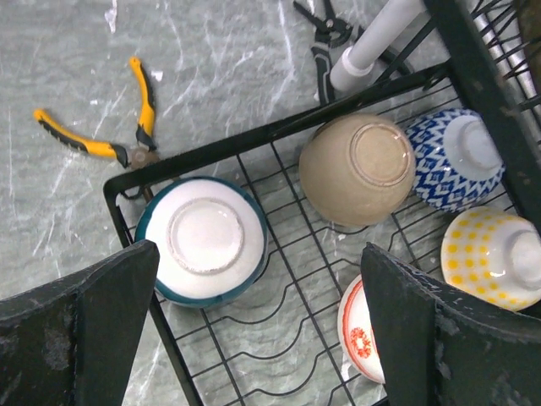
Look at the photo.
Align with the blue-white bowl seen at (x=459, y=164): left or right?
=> right
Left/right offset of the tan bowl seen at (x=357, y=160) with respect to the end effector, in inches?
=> right by 3.1
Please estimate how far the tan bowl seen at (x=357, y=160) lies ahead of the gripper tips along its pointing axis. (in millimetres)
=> 151
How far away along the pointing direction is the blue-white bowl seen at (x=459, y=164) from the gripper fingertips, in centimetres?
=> 17.7
